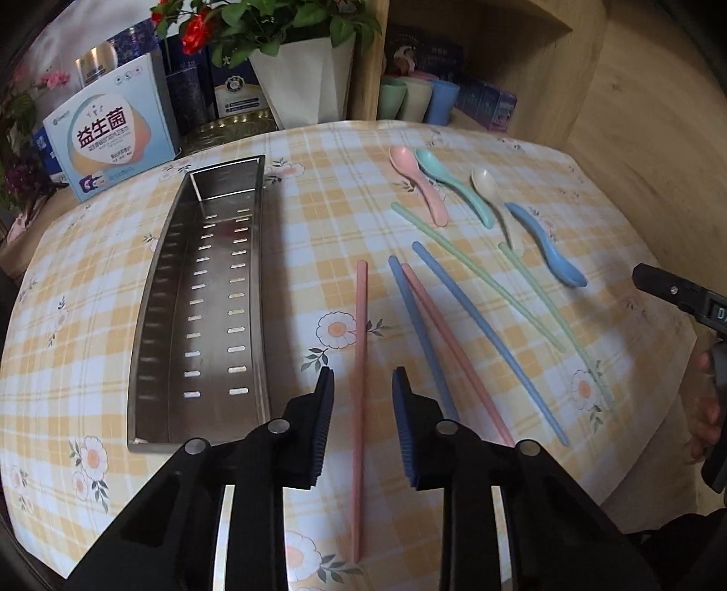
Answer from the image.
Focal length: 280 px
Is the gap between the camera and the surface at (475, 130) smaller than 100 cm? Return a boolean.
Answer: true
In this picture, how far from the camera is the surface at (415, 350)?
Answer: 19.8 cm
Is distance camera to the surface at (266, 192) smaller than 68 cm? Return a boolean.
Answer: true
Report the point-to-point distance between the surface at (475, 130) and the surface at (575, 379).
Answer: 59.3 cm
Check whether the surface at (237, 186) lies at a greater depth than the surface at (575, 379). Return a boolean.
Answer: true
Give me the direct distance from the surface at (191, 405) to the surface at (266, 192).
Answer: 23.6 cm
